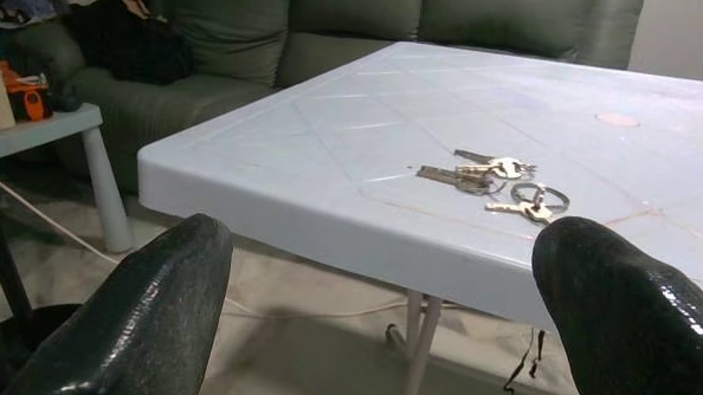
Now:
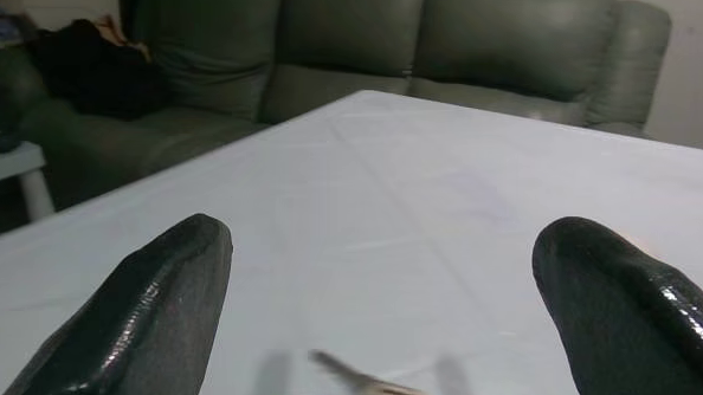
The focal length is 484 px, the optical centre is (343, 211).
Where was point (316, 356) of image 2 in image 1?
[456, 152]
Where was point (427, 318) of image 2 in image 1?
[510, 143]
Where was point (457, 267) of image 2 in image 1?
[517, 126]
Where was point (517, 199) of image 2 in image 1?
[543, 99]
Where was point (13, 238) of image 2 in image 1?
[235, 110]
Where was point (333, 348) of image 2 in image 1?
[463, 150]
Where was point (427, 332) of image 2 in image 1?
[512, 147]
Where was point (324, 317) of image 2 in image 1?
[450, 141]
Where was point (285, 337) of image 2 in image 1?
[434, 146]
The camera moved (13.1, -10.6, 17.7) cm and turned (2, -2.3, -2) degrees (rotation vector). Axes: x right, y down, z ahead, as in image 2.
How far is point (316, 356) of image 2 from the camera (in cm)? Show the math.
In image 1: (456, 152)
Lens distortion: small
Without the rotation = (456, 152) rotated by (-2, 2.3, 2) degrees = (478, 173)
Shift in y = 173 - 356 = -183 px
Pixels from centre = 173 - 211 = -38 px
Depth = (focal length * move down - pixels from centre * move ahead) / shift = (484 * (-10.6) - (-38) * 17.7) / (-183) = (-5130.4 - (-672.6)) / (-183) = -4457.8 / (-183) = 24.4 cm
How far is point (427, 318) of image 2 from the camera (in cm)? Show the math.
In image 1: (510, 143)
Lens distortion: small
Without the rotation = (510, 143) rotated by (-2, 2.3, 2) degrees = (533, 166)
Shift in y = 166 - 318 = -152 px
Pixels from centre = 166 - 211 = -45 px
Depth = (focal length * move down - pixels from centre * move ahead) / shift = (484 * (-10.6) - (-45) * 17.7) / (-152) = (-5130.4 - (-796.5)) / (-152) = -4333.9 / (-152) = 28.5 cm
